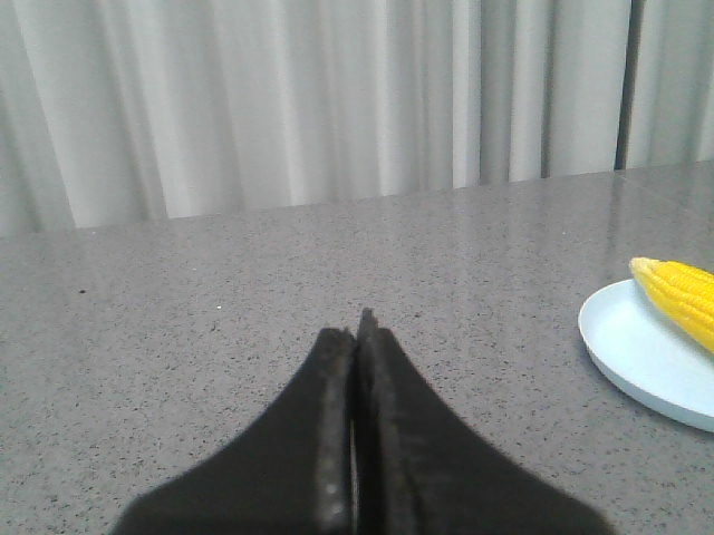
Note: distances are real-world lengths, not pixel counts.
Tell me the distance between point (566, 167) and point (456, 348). 19.8in.
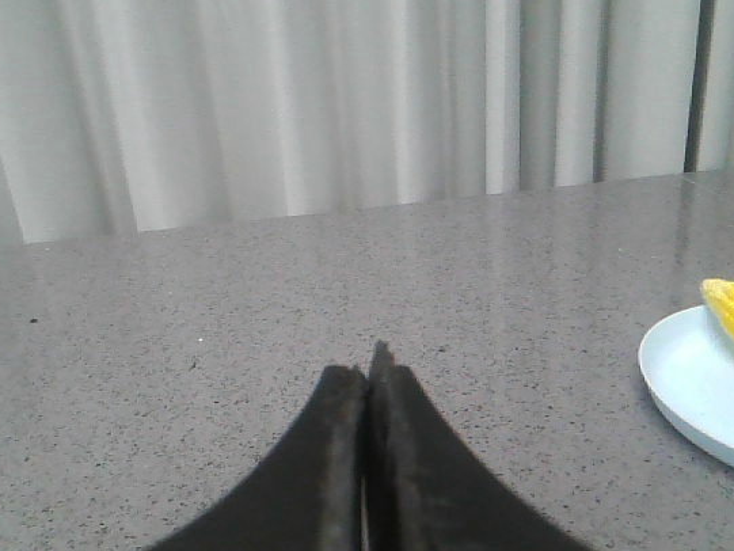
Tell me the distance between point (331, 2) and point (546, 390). 19.2in.
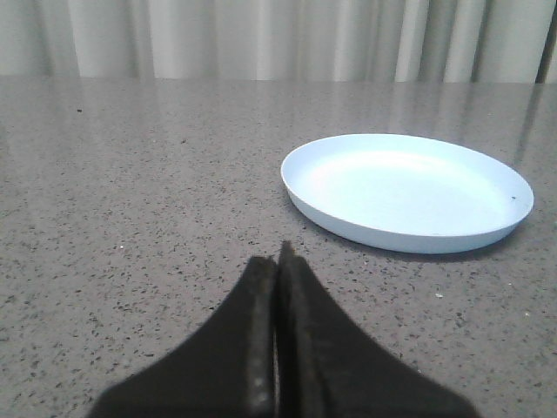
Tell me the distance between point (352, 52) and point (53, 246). 23.0in.
